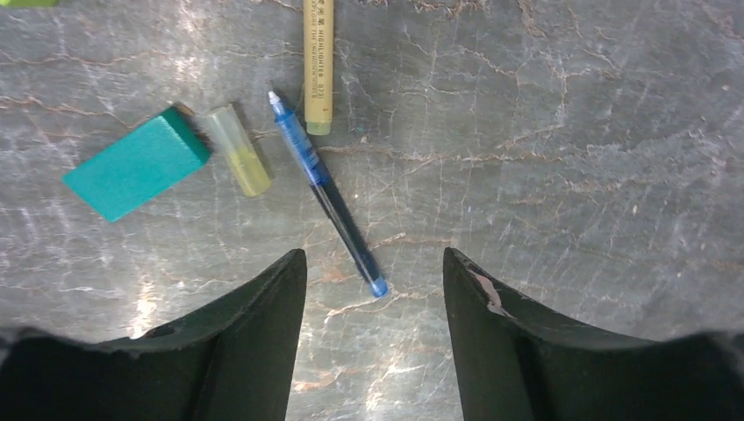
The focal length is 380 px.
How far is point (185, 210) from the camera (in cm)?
17.4
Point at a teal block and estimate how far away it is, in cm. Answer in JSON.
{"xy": [136, 164], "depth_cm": 14.9}
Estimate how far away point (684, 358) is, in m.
0.034
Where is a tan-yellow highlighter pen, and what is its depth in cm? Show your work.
Location: (318, 61)
Edge pixels: (304, 67), (332, 67)
Size in pixels = 332 − 304 = 28 px
True size ≈ 1.1 cm
Distance = focal length × true size ÷ size in pixels = 380 × 1.1 ÷ 28 = 14.9 cm
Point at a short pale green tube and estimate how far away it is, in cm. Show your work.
Location: (235, 149)
Edge pixels: (213, 109), (257, 195)
Size in pixels = √((257 − 213)² + (195 − 109)²) = 97 px
True size ≈ 3.9 cm
Distance = focal length × true size ÷ size in pixels = 380 × 3.9 ÷ 97 = 15.3 cm
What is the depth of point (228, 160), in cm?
16.0
